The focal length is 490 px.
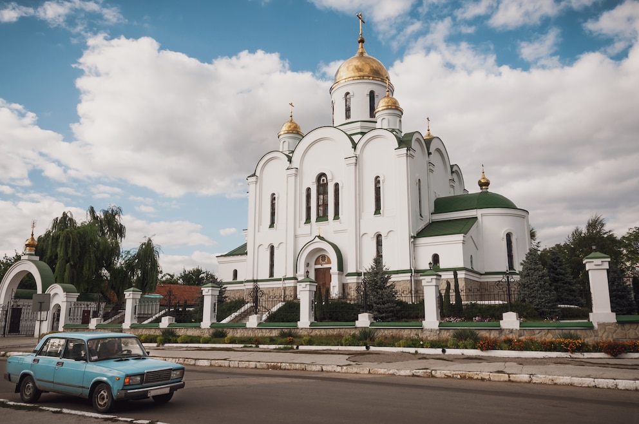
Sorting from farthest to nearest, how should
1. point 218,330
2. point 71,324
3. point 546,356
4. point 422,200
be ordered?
point 422,200, point 71,324, point 218,330, point 546,356

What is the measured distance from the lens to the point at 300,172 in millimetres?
28781

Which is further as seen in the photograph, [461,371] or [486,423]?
[461,371]

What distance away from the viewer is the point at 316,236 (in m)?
26.4

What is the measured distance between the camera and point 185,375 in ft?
35.7

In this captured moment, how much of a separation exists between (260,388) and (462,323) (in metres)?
7.78

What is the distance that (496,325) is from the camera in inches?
548

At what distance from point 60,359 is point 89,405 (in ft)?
2.91

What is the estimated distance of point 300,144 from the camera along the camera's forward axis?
28.9 metres

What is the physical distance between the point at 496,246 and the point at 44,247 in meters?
25.8

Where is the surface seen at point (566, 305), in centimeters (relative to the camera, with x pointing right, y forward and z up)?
(1185, 2334, -446)

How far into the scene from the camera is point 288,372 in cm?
1198

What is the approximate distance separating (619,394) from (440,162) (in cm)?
2370

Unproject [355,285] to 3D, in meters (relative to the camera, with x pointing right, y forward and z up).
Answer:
(1.86, 24.88, -3.77)

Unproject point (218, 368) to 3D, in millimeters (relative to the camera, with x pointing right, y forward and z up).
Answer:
(-2678, 12852, -4124)

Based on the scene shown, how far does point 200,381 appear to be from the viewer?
32.7 ft

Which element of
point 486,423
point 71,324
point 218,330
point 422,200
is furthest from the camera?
point 422,200

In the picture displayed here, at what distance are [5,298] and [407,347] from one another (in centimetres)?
2129

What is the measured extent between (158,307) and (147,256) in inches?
178

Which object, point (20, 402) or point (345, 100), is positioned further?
point (345, 100)

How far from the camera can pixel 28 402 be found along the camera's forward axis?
786 cm

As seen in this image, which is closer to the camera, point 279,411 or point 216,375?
point 279,411

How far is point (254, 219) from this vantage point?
29.5 metres
